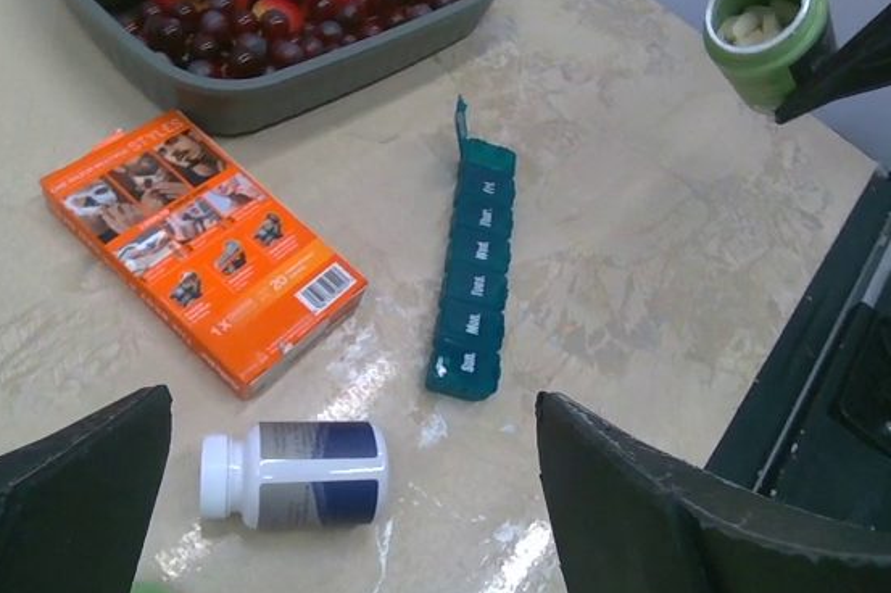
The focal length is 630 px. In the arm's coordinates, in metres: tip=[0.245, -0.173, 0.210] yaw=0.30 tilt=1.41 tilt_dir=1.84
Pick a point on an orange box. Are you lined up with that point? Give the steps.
Orange box: at (216, 257)
Spot straight below the gripper: (286, 562)
Offset right in the picture: about -0.056 m
Offset up in the picture: about 0.159 m
Picture right, in the arm's axes = (cos(yaw), sin(yaw)) = (cos(0.30), sin(0.30)) = (0.955, 0.296)
Picture up, in the arm's axes = (-sin(yaw), cos(yaw)) = (-0.296, 0.955)
Move = offset right * picture right + offset up * picture up = -0.056 * (0.955, 0.296) + 0.159 * (-0.296, 0.955) = (-0.101, 0.135) m
Goal = tip + move = (0.245, -0.173) + (-0.101, 0.135) = (0.144, -0.038) m
Length of the move = sqrt((-0.101)^2 + 0.135^2) = 0.169 m
Lined up (within 0.02 m)? 0.169 >= 0.02, so no
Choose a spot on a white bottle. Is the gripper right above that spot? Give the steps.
White bottle: at (298, 474)
Spot straight below the gripper: (286, 562)
Offset right in the picture: about -0.001 m
Offset up in the picture: about 0.030 m
Picture right, in the arm's axes = (cos(yaw), sin(yaw)) = (cos(0.30), sin(0.30)) = (0.955, 0.296)
Picture up, in the arm's axes = (-sin(yaw), cos(yaw)) = (-0.296, 0.955)
Move = offset right * picture right + offset up * picture up = -0.001 * (0.955, 0.296) + 0.030 * (-0.296, 0.955) = (-0.010, 0.028) m
Goal = tip + move = (0.245, -0.173) + (-0.010, 0.028) = (0.235, -0.145) m
Length of the move = sqrt((-0.010)^2 + 0.028^2) = 0.030 m
Lined up (within 0.02 m)? 0.030 >= 0.02, so no
